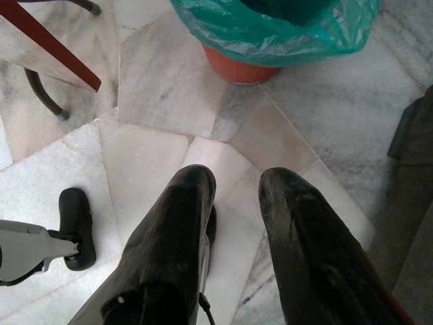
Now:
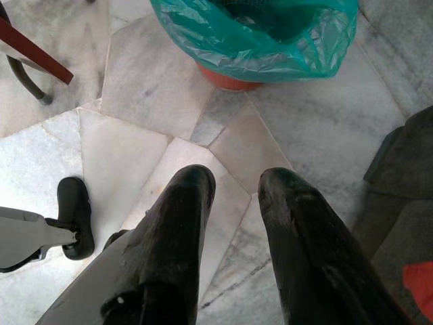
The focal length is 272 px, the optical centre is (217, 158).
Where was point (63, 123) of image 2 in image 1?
[83, 136]
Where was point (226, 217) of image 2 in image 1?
[256, 209]
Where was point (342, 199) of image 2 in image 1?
[368, 178]
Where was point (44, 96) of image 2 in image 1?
[61, 112]
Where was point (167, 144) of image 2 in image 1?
[188, 144]
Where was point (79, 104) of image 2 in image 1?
[96, 116]
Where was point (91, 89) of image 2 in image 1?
[107, 100]
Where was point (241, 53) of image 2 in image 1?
[267, 39]
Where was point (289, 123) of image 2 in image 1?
[306, 109]
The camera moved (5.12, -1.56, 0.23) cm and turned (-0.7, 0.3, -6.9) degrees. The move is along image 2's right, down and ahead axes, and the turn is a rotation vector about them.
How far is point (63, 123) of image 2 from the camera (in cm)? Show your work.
Same point in image 1: (83, 136)
Lens distortion: small
Without the rotation = (83, 136) rotated by (0.7, -0.3, 6.9) degrees = (85, 117)
Shift in x = 85 - 63 = 22 px
Pixels from centre = 85 - 217 = -132 px
Depth = (focal length * move right - pixels from centre * move ahead) / shift = (272 * 5.12 - (-132) * 0.23) / 22 = (1392.64 - (-30.36)) / 22 = 1423 / 22 = 64.7 cm
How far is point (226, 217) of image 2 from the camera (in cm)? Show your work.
Same point in image 1: (256, 209)
Lens distortion: small
Without the rotation = (256, 209) rotated by (0.7, -0.3, 6.9) degrees = (248, 210)
Shift in x = 248 - 226 = 22 px
Pixels from centre = 248 - 217 = 31 px
Depth = (focal length * move right - pixels from centre * move ahead) / shift = (272 * 5.12 - 31 * 0.23) / 22 = (1392.64 - 7.13) / 22 = 1385.51 / 22 = 63.0 cm
